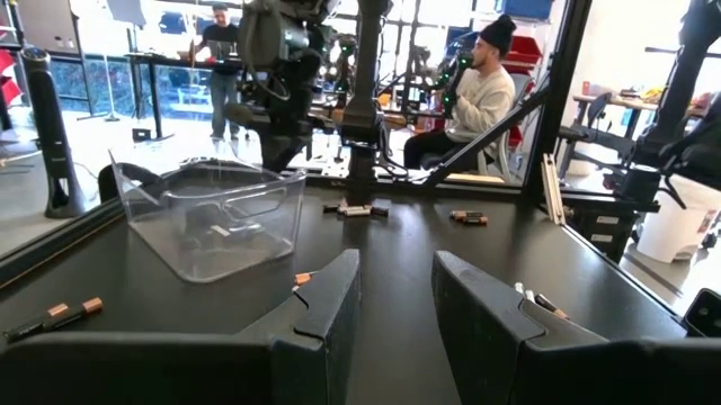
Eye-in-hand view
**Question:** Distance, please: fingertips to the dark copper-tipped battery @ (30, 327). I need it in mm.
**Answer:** 387 mm

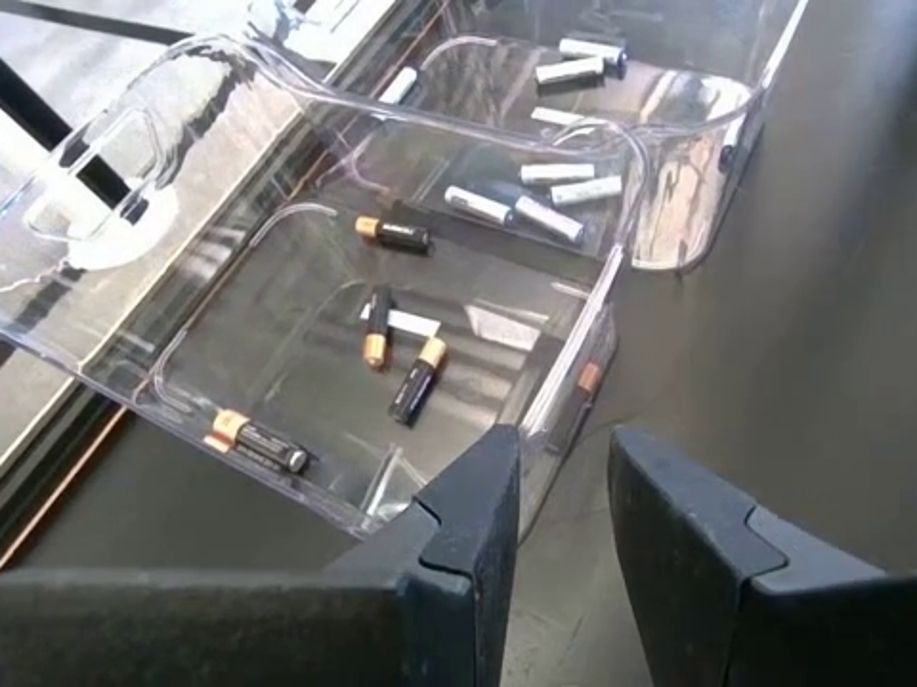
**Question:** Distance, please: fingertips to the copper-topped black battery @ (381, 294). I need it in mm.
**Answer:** 241 mm

